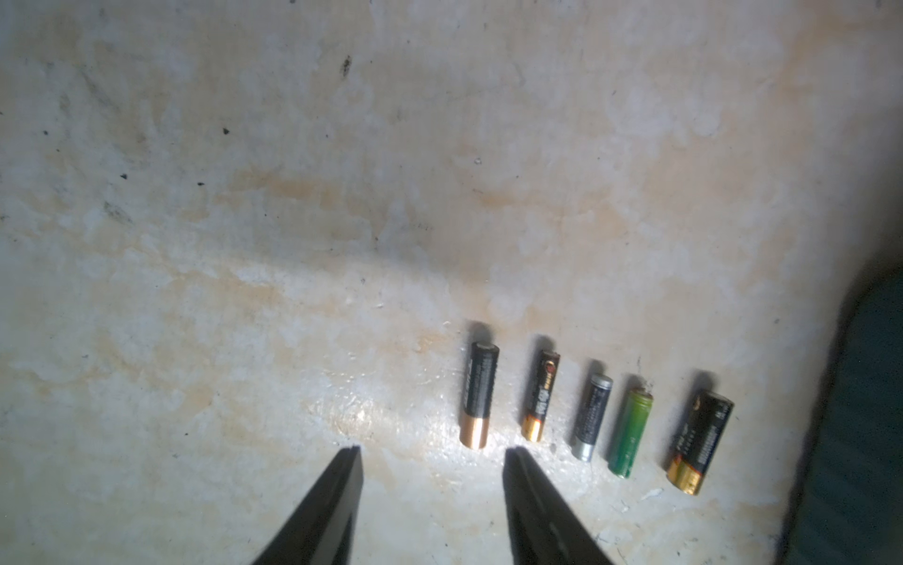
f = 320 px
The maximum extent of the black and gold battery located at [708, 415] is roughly 5 centimeters.
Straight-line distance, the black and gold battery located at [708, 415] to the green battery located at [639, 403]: 3 centimeters.
